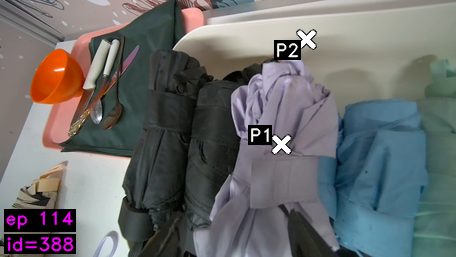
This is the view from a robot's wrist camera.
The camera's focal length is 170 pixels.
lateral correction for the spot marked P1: right
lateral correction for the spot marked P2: right
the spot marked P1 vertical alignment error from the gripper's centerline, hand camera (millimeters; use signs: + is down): -24
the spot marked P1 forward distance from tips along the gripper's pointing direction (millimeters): 36
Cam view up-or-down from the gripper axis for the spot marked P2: up
